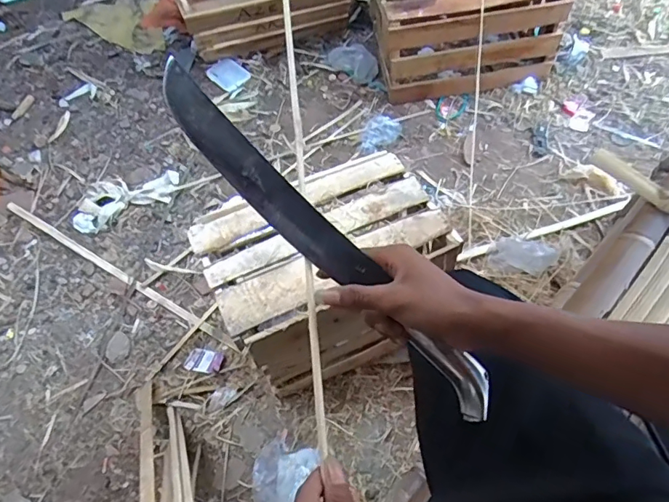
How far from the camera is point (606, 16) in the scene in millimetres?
2105

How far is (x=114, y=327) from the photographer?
1432mm

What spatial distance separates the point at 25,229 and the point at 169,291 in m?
0.587

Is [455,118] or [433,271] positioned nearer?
[433,271]

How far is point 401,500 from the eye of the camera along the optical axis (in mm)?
917

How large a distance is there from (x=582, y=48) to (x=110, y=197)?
1867 millimetres

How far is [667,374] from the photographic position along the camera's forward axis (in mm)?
350

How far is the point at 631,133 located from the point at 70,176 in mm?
2023

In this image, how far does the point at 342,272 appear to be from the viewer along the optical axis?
43.7cm

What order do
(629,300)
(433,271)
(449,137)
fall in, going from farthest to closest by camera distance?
1. (449,137)
2. (629,300)
3. (433,271)

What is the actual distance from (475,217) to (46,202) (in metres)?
1.447

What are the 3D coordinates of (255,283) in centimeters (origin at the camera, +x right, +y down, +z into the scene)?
(-16.1, 6.6, 101.1)

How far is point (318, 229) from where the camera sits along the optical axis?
1.439ft

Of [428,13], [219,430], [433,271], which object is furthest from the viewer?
[428,13]

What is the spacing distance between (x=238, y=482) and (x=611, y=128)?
1703mm

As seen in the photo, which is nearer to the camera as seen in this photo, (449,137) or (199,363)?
(199,363)

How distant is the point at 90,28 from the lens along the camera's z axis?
225.0cm

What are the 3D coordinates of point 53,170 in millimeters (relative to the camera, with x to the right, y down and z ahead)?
(-1018, -291, 1797)

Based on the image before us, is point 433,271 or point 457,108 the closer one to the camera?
point 433,271

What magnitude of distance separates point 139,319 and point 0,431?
43.9 centimetres

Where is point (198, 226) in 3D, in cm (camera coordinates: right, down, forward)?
(-30.0, -5.4, 109.2)

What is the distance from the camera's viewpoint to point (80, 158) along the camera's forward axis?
5.996 feet

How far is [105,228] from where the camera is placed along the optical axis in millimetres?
1626
